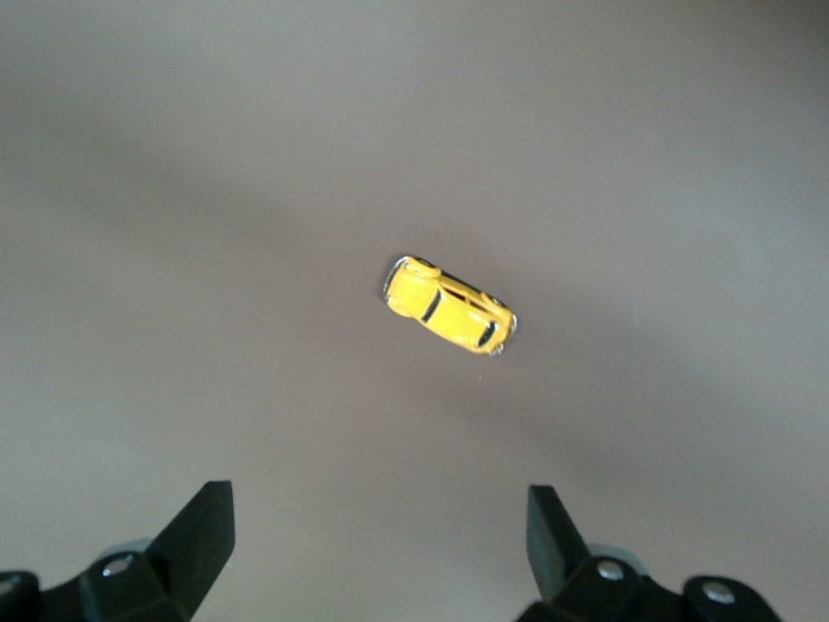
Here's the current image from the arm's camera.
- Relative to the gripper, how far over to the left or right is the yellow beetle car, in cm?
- Right by 5.4 centimetres.
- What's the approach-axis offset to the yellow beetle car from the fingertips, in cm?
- 23.1 centimetres.
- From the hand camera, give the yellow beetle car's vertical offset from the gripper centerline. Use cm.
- Up by 2.9 centimetres.
